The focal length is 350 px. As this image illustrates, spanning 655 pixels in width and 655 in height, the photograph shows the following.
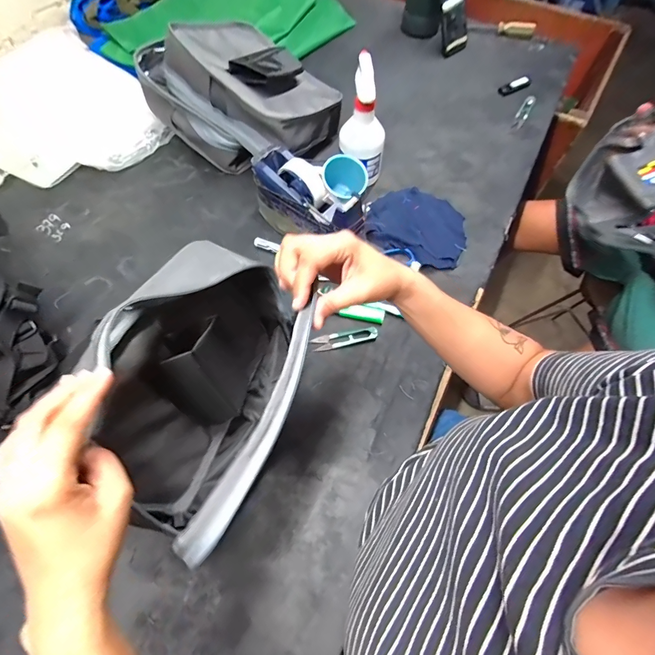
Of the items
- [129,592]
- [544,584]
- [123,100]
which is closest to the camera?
[544,584]

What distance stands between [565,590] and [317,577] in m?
0.310

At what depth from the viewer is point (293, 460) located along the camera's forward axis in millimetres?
465

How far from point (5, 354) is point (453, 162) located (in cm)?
78.6

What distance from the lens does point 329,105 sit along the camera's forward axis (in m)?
0.662

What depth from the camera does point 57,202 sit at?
0.664 m

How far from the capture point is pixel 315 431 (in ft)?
1.571

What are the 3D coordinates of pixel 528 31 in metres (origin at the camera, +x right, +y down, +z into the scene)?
(0.499, -0.735, 0.875)

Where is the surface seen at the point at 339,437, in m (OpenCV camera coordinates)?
(0.016, 0.149, 0.476)

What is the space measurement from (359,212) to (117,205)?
0.461 meters

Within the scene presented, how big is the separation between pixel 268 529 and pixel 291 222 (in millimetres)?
446

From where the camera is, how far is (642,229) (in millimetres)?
584

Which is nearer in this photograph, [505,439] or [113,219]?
[505,439]

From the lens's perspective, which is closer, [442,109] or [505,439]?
[505,439]

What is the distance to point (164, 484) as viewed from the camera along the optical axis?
40.2 cm

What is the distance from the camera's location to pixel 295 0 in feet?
2.856

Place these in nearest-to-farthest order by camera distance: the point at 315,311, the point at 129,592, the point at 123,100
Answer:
the point at 315,311 → the point at 129,592 → the point at 123,100

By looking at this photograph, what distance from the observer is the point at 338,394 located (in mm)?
500

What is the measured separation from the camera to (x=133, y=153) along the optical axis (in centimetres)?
68.4

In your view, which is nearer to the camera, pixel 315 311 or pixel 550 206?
pixel 315 311

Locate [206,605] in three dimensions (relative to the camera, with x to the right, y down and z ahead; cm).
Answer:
(-13.6, 31.5, 39.9)

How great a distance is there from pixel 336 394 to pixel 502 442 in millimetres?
274

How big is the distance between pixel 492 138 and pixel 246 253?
571 millimetres
